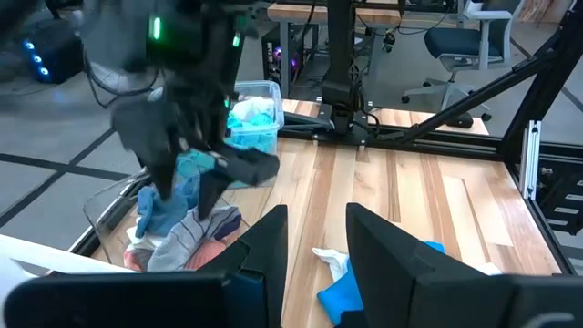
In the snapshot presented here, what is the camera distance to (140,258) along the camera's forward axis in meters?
0.389

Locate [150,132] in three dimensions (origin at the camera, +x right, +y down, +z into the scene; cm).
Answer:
(-12.4, -3.0, 25.4)

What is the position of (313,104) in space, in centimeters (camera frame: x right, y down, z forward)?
(5.6, -17.2, 81.4)

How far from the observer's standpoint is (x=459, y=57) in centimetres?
219.6

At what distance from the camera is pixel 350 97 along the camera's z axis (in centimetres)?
61.8

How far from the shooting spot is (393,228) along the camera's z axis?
3.25 inches

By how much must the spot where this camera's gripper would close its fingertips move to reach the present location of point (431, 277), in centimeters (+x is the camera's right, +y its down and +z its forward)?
(1.7, 0.2, -5.3)

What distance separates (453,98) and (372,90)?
26.22 inches

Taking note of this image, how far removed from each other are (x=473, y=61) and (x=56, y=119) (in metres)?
3.240

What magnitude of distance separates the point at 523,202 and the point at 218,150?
0.577 metres

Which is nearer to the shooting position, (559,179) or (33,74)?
(559,179)

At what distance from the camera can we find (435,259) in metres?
0.065

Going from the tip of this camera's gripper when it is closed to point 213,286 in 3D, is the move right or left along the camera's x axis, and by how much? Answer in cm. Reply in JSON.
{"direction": "left", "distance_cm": 2.0}

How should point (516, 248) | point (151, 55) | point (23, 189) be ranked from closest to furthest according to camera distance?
point (151, 55) < point (516, 248) < point (23, 189)

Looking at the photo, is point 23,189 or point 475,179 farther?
point 23,189

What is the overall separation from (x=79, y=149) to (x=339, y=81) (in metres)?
2.102

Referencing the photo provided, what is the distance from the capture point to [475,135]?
697 millimetres

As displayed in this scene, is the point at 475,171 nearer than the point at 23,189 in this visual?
Yes

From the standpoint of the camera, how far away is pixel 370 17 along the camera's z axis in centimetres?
172.6

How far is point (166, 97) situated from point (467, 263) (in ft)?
1.581

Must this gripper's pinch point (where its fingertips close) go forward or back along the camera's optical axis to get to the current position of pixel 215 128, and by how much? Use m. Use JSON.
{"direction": "forward", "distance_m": 0.180}

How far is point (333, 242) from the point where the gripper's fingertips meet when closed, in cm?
40.2

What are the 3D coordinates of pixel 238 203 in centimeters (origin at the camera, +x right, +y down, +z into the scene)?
(-10.5, 7.0, 56.3)

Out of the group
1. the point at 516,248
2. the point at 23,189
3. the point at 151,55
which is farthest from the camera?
the point at 23,189

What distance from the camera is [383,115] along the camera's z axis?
0.797 metres

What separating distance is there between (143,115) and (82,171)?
198.1 cm

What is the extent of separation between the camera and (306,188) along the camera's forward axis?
0.591 metres
